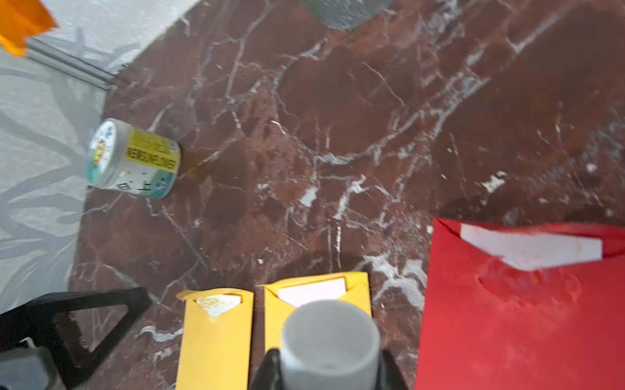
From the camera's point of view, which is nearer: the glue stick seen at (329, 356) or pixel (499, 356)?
glue stick seen at (329, 356)

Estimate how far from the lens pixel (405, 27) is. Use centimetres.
29.1

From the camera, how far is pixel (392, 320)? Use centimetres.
25.1

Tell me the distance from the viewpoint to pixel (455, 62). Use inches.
10.1

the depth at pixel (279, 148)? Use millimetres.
363

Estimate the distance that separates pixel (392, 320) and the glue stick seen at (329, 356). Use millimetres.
189

